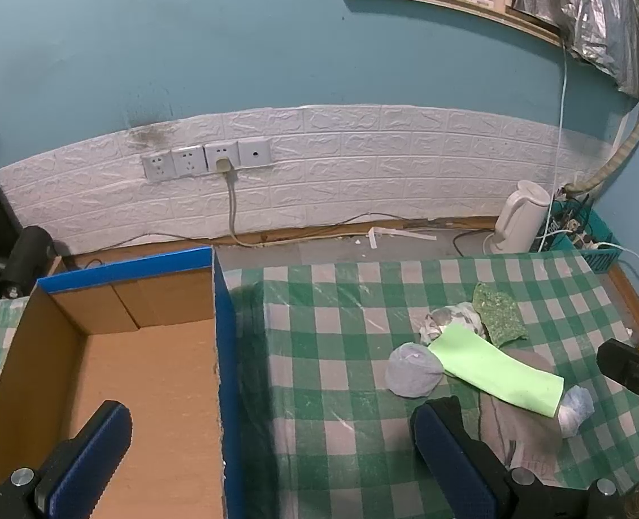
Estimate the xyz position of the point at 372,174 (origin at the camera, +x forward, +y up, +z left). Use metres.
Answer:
(0.955, 0.242, -0.151)

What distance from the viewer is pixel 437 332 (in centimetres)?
36.1

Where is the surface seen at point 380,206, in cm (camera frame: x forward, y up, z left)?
(104.4, 16.2, -18.8)

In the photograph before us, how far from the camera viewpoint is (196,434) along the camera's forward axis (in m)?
0.297

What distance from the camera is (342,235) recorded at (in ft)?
3.519

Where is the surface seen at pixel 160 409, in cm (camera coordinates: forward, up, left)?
(31.2, -15.6, 16.6)

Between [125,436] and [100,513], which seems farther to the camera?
[100,513]

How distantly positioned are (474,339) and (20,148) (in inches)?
43.28

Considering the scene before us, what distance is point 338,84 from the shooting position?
76.2cm

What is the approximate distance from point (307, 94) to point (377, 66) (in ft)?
0.611

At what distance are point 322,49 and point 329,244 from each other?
22.18 inches

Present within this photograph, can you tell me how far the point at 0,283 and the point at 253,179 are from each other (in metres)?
0.777

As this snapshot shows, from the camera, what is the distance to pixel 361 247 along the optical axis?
104.5 cm

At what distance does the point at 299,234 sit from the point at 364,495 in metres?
0.850

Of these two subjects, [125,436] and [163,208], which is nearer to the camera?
[125,436]

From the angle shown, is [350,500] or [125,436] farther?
[350,500]

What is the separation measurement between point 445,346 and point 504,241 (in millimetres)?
801

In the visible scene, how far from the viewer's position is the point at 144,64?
629 millimetres

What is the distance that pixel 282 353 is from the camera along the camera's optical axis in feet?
1.152

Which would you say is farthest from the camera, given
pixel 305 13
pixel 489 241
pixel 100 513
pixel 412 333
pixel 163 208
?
pixel 489 241

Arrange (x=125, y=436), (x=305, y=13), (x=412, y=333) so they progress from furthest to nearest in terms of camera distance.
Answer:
(x=305, y=13) → (x=412, y=333) → (x=125, y=436)

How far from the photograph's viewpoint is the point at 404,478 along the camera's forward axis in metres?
0.276

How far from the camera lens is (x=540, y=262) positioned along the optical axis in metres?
0.487
